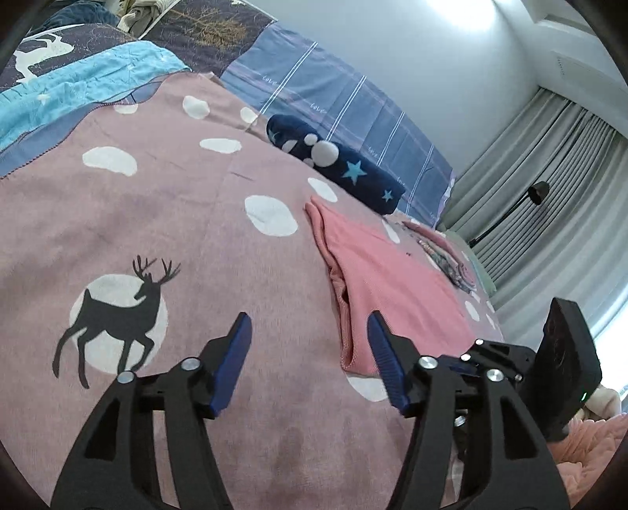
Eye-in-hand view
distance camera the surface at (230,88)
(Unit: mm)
742 mm
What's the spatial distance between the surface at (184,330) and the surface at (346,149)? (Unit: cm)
52.0 cm
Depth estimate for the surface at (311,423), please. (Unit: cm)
12.4 cm
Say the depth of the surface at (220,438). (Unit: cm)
9.0 cm
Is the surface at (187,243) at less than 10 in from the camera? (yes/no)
yes
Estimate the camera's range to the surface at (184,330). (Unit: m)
0.127 m
